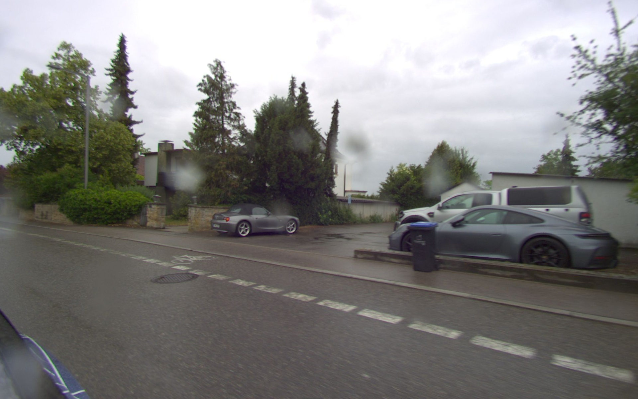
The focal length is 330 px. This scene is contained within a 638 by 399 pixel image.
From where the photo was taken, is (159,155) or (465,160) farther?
(465,160)

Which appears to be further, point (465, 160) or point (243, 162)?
point (465, 160)

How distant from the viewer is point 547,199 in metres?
8.41

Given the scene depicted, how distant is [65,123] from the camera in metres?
24.0

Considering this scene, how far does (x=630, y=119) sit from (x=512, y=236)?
3.30 meters

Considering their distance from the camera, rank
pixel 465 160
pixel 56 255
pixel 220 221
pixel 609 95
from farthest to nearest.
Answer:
pixel 465 160, pixel 220 221, pixel 56 255, pixel 609 95

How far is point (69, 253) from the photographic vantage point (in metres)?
9.58

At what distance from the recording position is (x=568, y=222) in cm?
603

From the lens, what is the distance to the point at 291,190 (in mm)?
16251

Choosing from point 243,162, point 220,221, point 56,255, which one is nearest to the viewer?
point 56,255

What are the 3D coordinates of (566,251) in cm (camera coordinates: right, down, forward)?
(443, 91, 582)

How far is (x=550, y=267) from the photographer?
18.5ft

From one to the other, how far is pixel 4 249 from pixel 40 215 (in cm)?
1334

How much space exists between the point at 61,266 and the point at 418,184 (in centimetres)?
2155

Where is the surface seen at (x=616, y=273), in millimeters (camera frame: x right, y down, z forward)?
(4928, 1188, 5409)

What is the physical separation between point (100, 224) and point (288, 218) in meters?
11.3

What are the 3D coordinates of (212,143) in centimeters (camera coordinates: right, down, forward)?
(-476, -252, 1559)

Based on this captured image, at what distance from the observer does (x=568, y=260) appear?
19.3ft

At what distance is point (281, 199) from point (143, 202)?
8.25m

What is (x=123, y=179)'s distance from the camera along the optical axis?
70.8ft

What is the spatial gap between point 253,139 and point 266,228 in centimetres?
464

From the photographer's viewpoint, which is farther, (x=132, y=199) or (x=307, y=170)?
(x=132, y=199)

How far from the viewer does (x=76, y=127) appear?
21606 mm
